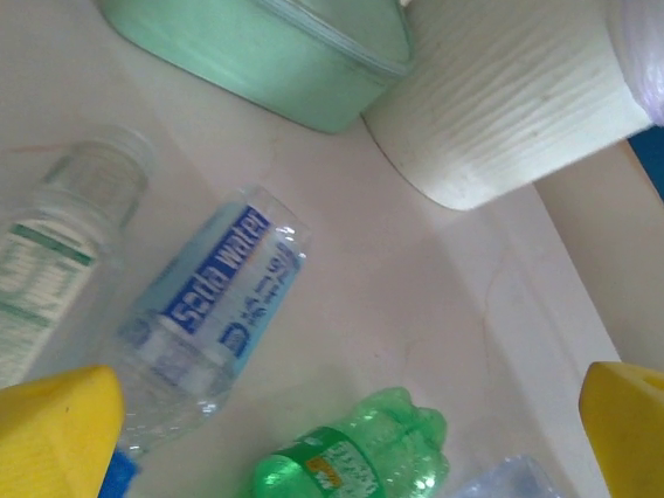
Carrying the white label to the blue-labelled bottle seen at (181, 346) means a horizontal move to the right in the frame.
Moving the green bottle seen at (381, 451) over to the blue-labelled bottle seen at (181, 346) requires a horizontal shift in the frame to the left.
In image terms, the vertical direction the blue-labelled bottle seen at (181, 346) must move to reach the green bottle seen at (381, 451) is down.
